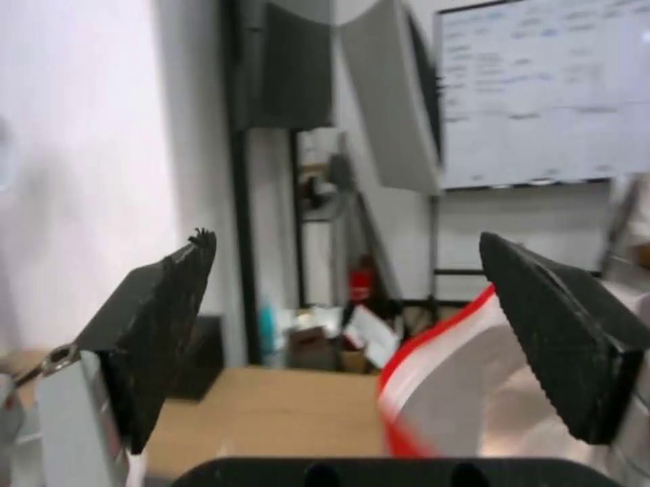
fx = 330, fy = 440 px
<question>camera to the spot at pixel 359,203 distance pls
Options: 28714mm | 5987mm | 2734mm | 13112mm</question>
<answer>2734mm</answer>
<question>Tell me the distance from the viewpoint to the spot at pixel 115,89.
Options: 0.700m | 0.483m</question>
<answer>0.700m</answer>
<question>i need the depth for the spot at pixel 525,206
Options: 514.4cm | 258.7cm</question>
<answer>258.7cm</answer>
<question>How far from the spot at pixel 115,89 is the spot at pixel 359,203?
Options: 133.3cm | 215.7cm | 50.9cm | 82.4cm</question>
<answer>215.7cm</answer>
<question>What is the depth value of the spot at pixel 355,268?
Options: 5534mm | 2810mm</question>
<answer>2810mm</answer>
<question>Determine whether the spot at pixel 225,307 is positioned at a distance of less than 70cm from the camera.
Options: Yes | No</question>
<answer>No</answer>
